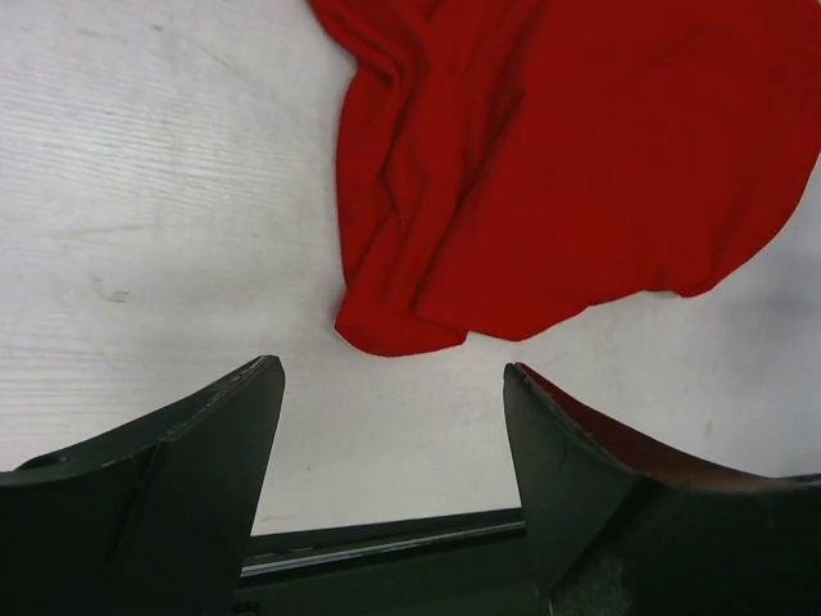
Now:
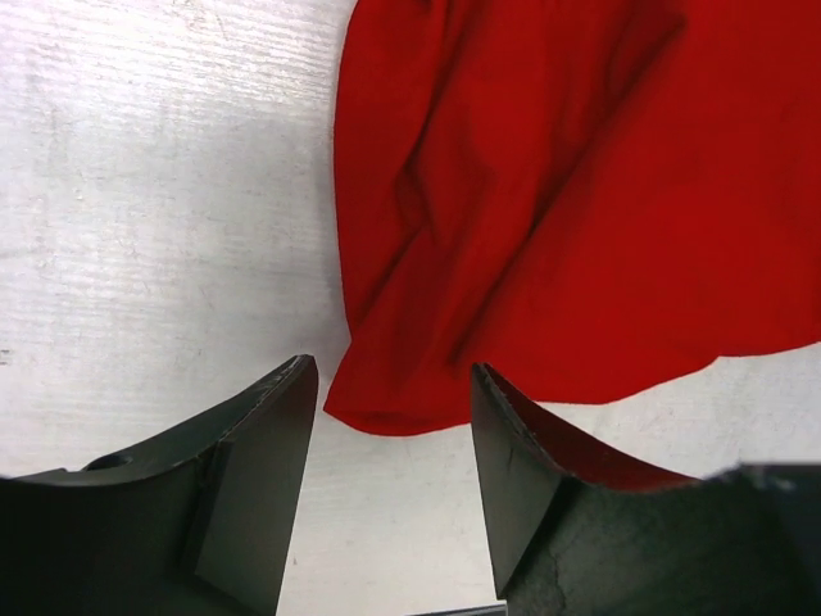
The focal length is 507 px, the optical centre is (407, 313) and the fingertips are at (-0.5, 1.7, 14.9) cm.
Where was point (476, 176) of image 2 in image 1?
[421, 180]
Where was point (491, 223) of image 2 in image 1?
[432, 209]
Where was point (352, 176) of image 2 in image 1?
[348, 182]
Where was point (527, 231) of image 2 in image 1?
[453, 214]
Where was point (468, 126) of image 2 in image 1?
[415, 151]
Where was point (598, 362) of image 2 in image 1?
[510, 308]
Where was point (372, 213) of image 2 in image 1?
[360, 205]
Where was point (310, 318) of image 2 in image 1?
[321, 275]
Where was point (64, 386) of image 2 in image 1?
[162, 319]
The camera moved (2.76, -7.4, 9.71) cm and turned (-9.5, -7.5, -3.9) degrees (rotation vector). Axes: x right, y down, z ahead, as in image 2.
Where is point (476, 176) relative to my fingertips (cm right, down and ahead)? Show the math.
Same point in image 1: (421, 180)
Lens distortion: small
With the camera's turn undone = (421, 180) rotated by (9.5, 7.5, 3.9) degrees = (504, 86)
Disparity in y = 86 - 176 = -90 px
Pixels from centre = 86 - 313 = -227 px
Depth = (focal length * move down - pixels from centre * move ahead) / disparity = (507 * (-7.4) - (-227) * 9.71) / (-90) = (-3751.8 - (-2204.17)) / (-90) = -1547.63 / (-90) = 17.2 cm
Right of the camera = (x - centre x) * depth / focal length = (476 - 407) * 17.2 / 507 = 2.3 cm
Down from the camera = (y - centre y) * depth / focal length = (176 - 313) * 17.2 / 507 = -4.6 cm
From the fingertips = (right, down, depth) - fingertips = (2.3, -4.6, 17.2) - (-0.5, 1.7, 14.9) = (2.8, -6.3, 2.3) cm
Would the fingertips close on that exact spot? no
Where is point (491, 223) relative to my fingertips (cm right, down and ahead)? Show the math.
Same point in image 1: (432, 209)
Lens distortion: small
With the camera's turn undone = (432, 209) rotated by (9.5, 7.5, 3.9) degrees = (513, 119)
Disparity in y = 119 - 223 = -104 px
Pixels from centre = 119 - 313 = -194 px
Depth = (focal length * move down - pixels from centre * move ahead) / disparity = (507 * (-7.4) - (-194) * 9.71) / (-104) = (-3751.8 - (-1883.74)) / (-104) = -1868.06 / (-104) = 18.0 cm
Right of the camera = (x - centre x) * depth / focal length = (491 - 407) * 18.0 / 507 = 3.0 cm
Down from the camera = (y - centre y) * depth / focal length = (223 - 313) * 18.0 / 507 = -3.2 cm
From the fingertips = (right, down, depth) - fingertips = (3.0, -3.2, 18.0) - (-0.5, 1.7, 14.9) = (3.5, -4.9, 3.1) cm
Would the fingertips close on that exact spot? no
